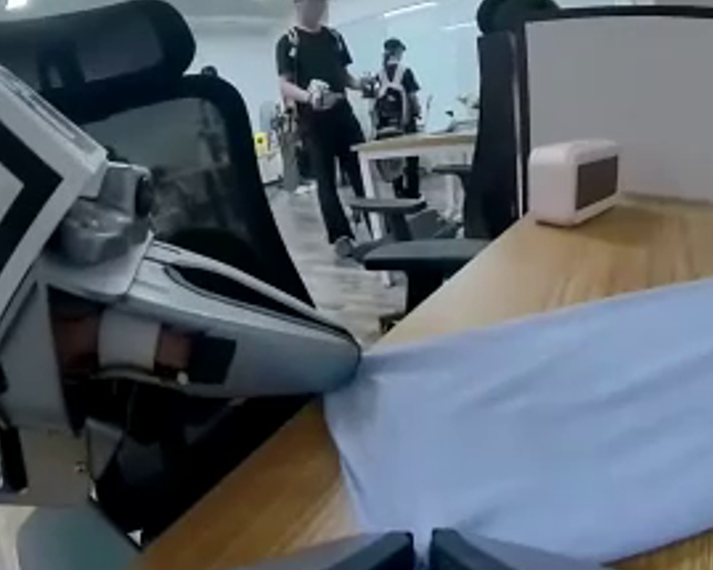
> Checking: how far is the cloth at (666, 409) from my camera right now in centimeters?
12.8 cm
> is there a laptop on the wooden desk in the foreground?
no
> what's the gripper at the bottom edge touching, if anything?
light blue cloth
> What is the direct line distance between the spot at pixel (332, 285) and the cloth at (666, 409) in centimeters?
231.5 cm
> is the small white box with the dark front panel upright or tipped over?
It's upright on the desk.
> Estimate the camera's range to the spot at pixel (626, 59). Give it in centimeters.
41.0 cm
> Do you think the spot at pixel (693, 184) or the spot at pixel (658, 550) is closer to the camera?
The spot at pixel (658, 550)
